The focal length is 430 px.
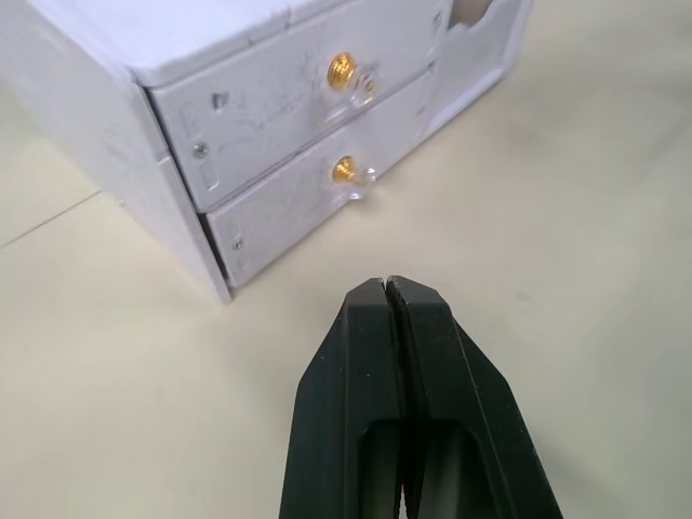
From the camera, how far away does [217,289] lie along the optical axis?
198 millimetres

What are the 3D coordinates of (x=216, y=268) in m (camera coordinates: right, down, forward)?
(-0.057, 0.005, 0.188)

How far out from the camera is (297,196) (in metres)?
0.192

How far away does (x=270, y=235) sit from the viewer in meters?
0.195

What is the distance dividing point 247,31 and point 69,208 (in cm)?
18.8

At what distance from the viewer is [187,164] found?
137mm

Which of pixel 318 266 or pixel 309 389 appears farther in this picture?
pixel 318 266

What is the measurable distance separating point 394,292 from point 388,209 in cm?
17.5

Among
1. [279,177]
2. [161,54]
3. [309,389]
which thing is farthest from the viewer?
[279,177]

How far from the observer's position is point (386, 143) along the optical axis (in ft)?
0.755

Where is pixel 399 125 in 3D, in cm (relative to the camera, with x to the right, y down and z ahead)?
(3.0, -7.2, 23.2)

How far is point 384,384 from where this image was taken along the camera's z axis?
0.062m

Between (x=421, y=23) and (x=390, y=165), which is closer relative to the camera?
(x=421, y=23)

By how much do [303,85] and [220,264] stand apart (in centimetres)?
8.5

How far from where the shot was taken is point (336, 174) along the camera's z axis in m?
0.209

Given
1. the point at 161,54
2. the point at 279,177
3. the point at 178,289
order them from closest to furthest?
the point at 161,54 < the point at 279,177 < the point at 178,289

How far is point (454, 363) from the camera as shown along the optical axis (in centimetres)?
6.5

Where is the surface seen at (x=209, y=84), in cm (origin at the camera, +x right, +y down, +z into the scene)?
(-4.1, -5.3, 12.9)

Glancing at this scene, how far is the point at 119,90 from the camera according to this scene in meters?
0.125

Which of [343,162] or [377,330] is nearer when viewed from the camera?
[377,330]

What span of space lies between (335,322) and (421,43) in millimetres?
177

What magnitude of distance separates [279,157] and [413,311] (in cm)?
11.3

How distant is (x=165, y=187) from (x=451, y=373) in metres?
0.121
